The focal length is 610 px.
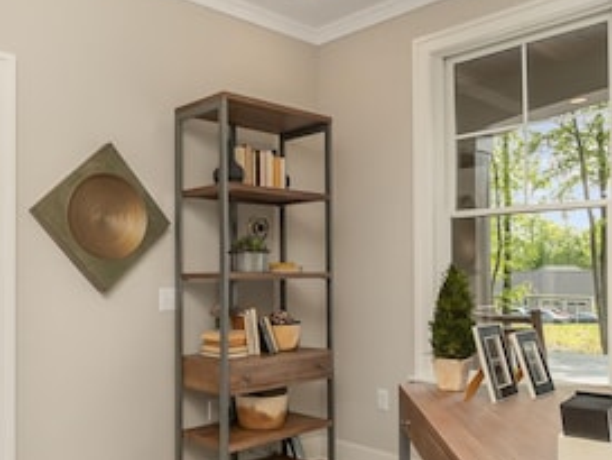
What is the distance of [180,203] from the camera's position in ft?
10.6

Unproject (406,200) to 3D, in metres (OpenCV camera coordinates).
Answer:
(0.56, -0.15, 3.53)

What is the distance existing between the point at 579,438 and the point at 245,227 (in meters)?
2.51

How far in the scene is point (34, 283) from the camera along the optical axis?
268cm

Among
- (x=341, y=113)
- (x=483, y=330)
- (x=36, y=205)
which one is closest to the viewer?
(x=483, y=330)

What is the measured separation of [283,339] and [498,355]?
4.69 ft

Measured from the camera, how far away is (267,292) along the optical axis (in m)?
3.75

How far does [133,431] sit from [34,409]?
0.54 meters

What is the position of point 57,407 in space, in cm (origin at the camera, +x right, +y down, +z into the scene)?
(-115, 82, 272)

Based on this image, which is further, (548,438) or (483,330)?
(483,330)

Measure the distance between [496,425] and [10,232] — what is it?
6.80 ft

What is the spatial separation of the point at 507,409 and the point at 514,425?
183 millimetres

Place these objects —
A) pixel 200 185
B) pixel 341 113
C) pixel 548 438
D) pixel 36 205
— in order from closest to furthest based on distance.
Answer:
pixel 548 438, pixel 36 205, pixel 200 185, pixel 341 113

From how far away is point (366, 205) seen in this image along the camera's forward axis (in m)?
3.74

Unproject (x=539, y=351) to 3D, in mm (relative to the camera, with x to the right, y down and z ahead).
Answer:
(811, 432, 2188)

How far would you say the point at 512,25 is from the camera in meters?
3.19

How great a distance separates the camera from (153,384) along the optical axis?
309 centimetres

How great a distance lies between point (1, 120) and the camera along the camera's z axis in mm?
2604

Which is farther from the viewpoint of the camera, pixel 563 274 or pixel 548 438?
pixel 563 274

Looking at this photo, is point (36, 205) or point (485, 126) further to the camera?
point (485, 126)

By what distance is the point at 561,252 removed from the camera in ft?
10.1

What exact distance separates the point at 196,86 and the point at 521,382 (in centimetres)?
224

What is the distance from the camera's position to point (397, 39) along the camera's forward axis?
11.9ft
